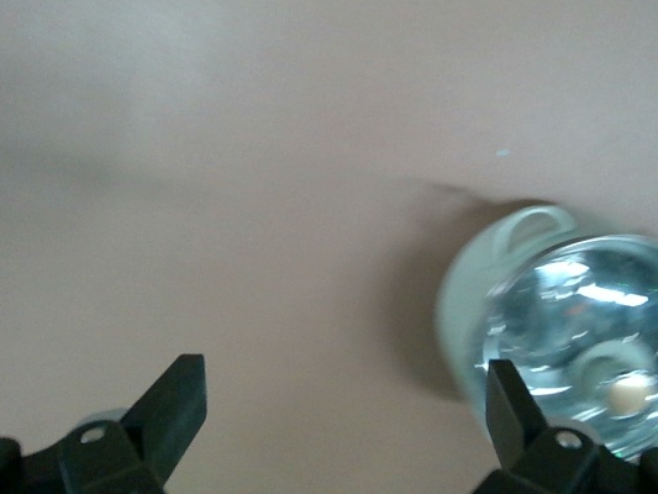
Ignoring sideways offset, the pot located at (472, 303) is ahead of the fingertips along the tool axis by 11.1 in.
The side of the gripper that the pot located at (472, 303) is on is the right.
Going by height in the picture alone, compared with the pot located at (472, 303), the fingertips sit lower.
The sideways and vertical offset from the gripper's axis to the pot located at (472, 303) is 3.9 in to the right and 2.2 in down.
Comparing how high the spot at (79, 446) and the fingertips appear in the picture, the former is lower.
